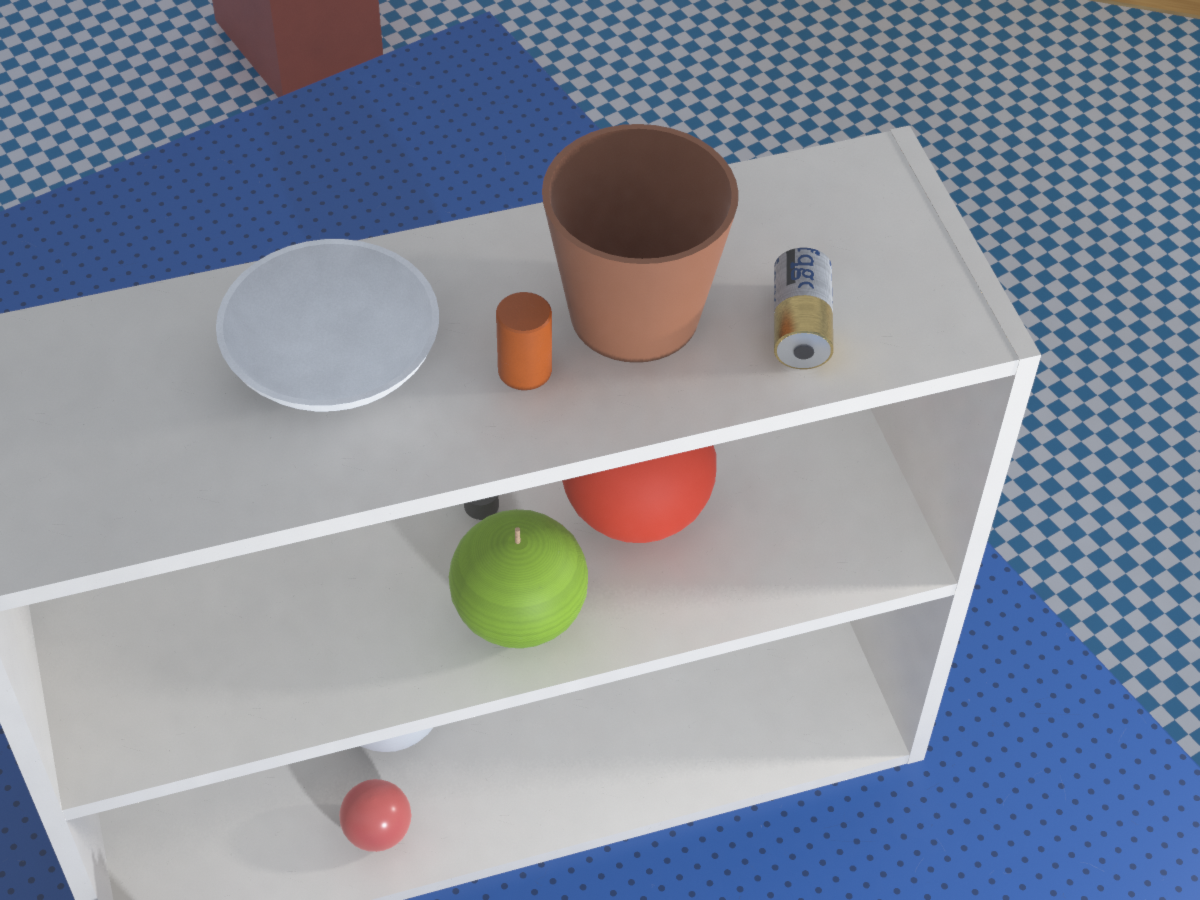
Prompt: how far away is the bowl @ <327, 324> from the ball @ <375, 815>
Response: Around 32.9 cm, point to point.

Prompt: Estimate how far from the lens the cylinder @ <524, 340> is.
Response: Maybe 86.1 cm.

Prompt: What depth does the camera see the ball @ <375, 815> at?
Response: Close to 111.1 cm.

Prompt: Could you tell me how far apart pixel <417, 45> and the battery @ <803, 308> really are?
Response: Looks like 76.3 cm.

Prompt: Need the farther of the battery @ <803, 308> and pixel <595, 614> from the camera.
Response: Pixel <595, 614> sits farther back.

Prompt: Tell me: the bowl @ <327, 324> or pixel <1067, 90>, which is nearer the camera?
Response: It looks like the bowl @ <327, 324> is nearer.

